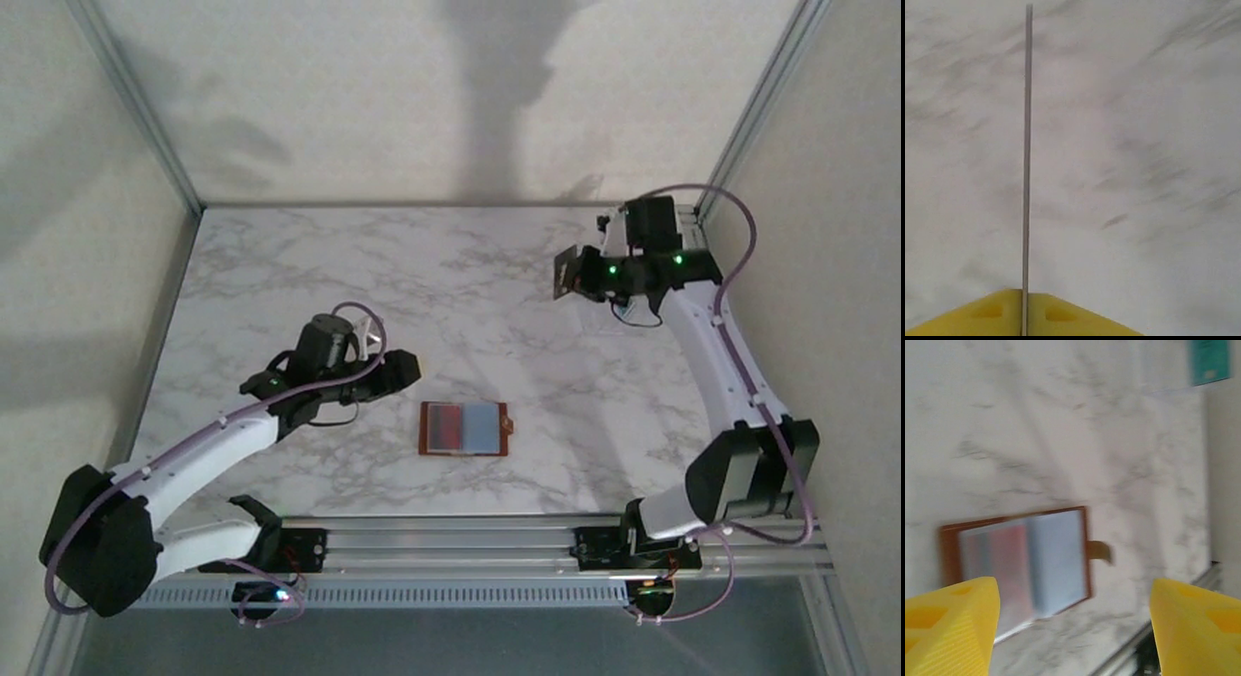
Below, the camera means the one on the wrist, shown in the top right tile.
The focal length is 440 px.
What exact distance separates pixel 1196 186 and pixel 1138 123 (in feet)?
0.195

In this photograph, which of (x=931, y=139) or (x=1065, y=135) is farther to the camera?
(x=931, y=139)

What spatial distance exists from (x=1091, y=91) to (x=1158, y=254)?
130mm

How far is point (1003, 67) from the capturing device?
1.248ft

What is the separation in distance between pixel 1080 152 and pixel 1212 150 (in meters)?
0.096

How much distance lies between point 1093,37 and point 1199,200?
0.472 feet

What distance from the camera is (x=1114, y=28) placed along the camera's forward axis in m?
0.335

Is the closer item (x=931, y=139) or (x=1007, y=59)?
(x=1007, y=59)

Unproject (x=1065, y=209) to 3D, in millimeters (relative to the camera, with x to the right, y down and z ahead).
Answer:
(-7, 32, 351)

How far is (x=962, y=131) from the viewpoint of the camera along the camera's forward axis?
399mm

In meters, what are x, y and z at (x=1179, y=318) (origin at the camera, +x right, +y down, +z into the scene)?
(0.071, 0.101, 0.311)

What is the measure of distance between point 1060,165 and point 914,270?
19.1cm

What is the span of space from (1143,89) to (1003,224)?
0.533 ft

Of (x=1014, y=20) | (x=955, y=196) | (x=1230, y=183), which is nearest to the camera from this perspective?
(x=1230, y=183)

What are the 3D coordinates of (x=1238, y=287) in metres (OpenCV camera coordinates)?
(0.103, 0.075, 0.296)

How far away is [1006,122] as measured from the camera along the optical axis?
14.87 inches

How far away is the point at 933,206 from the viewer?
41.3 centimetres

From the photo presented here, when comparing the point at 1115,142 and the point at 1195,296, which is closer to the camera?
the point at 1195,296

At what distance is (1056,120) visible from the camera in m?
0.355

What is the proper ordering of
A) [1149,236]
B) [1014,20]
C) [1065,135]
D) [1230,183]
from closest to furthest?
[1230,183], [1149,236], [1065,135], [1014,20]

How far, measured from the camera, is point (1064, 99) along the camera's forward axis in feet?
1.157

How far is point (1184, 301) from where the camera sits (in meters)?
0.310

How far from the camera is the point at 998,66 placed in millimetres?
382
